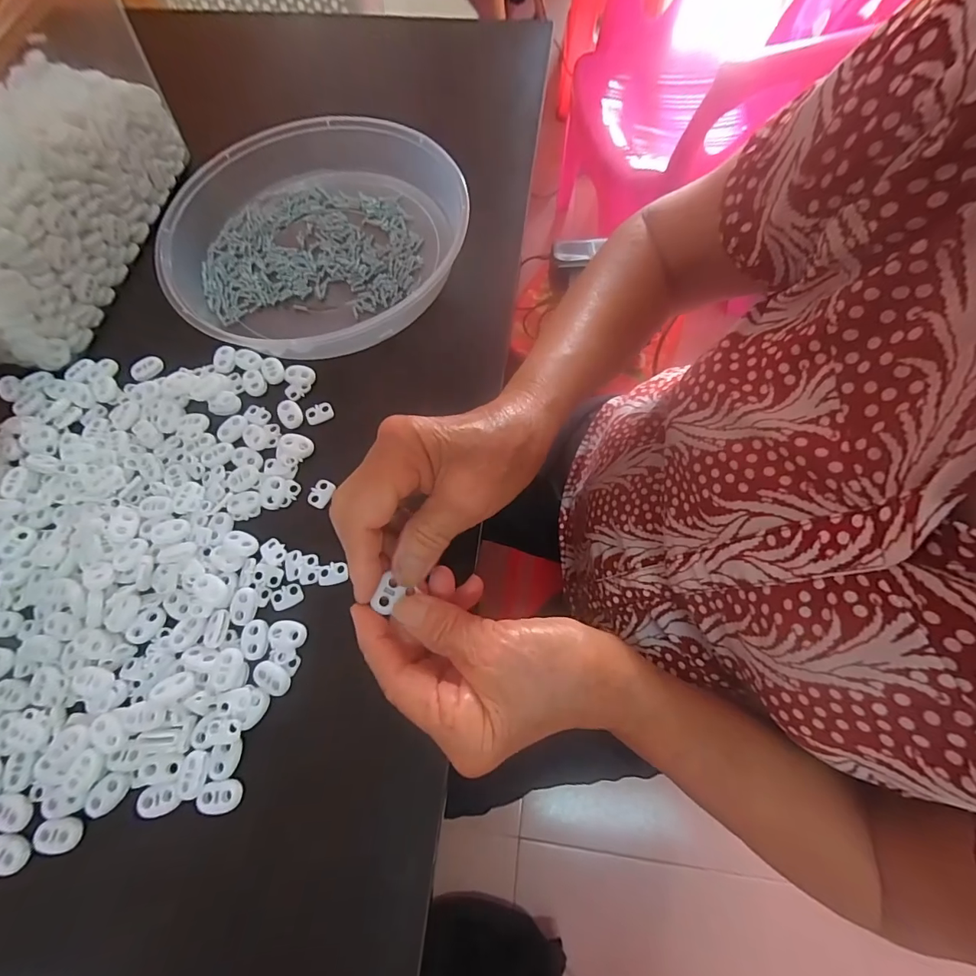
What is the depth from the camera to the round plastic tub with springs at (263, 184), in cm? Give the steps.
Edges: (156, 233), (467, 233)
Actual size across the view ~ 24.8 cm
Apparent size = 467 - 156 = 311 px
Focal length ~ 440 px
Distance from the camera = focal length * actual size / apparent size = 440 * 24.8 / 311 = 35.1 cm
